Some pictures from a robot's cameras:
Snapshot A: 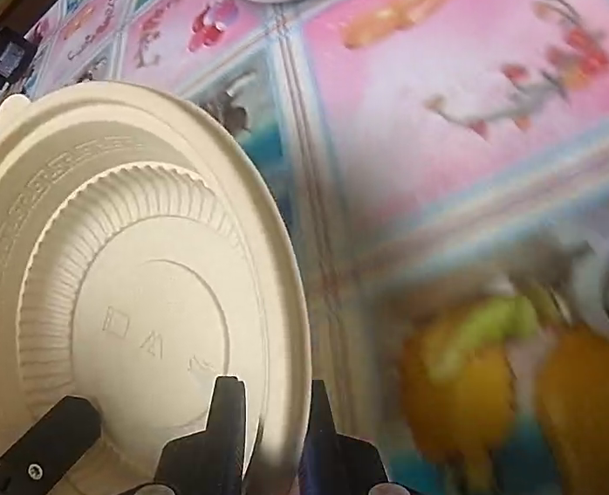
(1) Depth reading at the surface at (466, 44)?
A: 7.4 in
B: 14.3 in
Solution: A
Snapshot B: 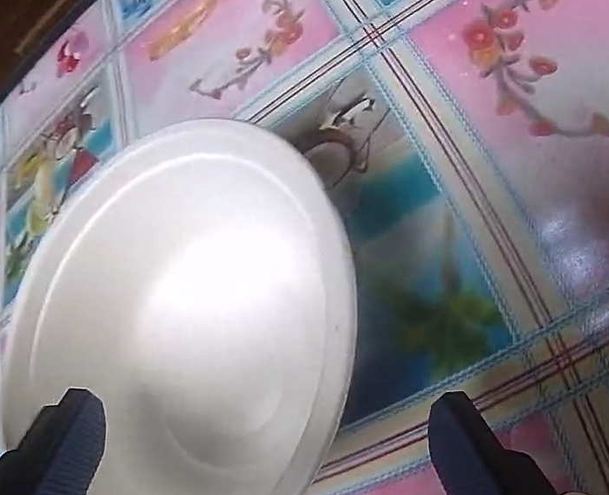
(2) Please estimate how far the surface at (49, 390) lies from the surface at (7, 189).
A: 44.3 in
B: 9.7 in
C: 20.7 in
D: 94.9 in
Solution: B
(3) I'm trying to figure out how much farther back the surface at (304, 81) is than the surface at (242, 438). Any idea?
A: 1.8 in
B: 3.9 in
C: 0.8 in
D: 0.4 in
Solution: A
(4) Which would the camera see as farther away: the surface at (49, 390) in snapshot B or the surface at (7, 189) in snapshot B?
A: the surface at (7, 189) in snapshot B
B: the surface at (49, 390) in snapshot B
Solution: A
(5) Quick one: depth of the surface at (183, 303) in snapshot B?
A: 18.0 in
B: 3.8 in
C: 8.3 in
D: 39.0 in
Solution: C
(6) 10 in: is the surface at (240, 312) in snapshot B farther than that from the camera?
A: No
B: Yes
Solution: A
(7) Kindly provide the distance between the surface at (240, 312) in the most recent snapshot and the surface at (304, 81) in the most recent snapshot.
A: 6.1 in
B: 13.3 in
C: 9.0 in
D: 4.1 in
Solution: D
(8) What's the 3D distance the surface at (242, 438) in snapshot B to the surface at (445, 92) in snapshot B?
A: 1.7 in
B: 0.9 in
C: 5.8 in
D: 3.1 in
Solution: C
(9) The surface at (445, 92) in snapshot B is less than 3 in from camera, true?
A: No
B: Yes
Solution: A
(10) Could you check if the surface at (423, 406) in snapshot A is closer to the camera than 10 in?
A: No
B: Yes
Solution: B
